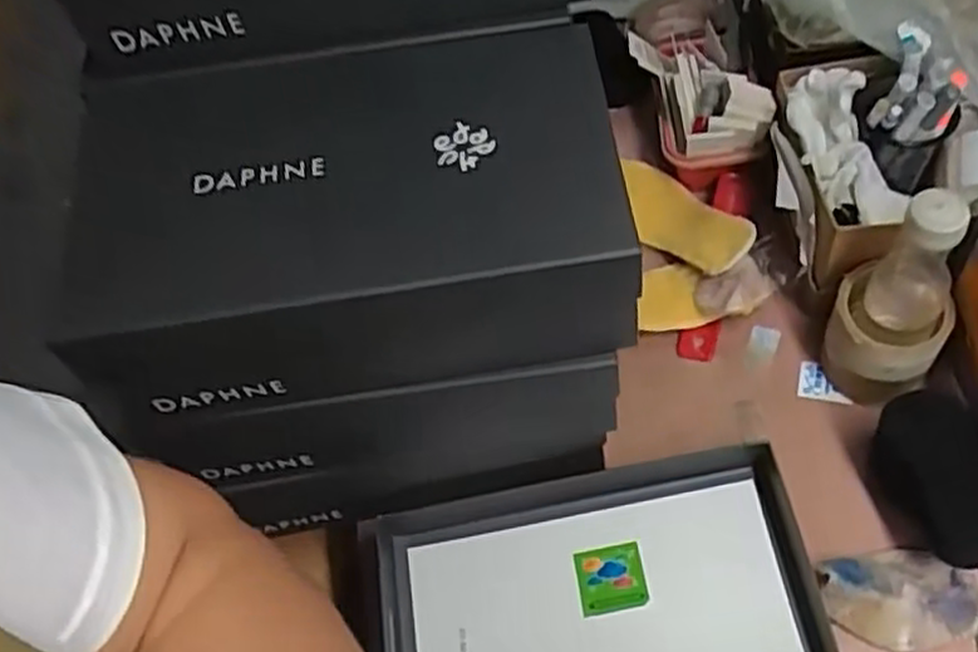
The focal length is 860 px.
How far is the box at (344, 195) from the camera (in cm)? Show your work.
Endpoints: (65, 261), (624, 184)
Actual size: about 33.4 cm
Size in the image = sqrt((624 - 65)^2 + (261 - 184)^2) = 564 px
Distance from the camera = focal length * actual size / size in the image = 860 * 33.4 / 564 = 50.9 cm
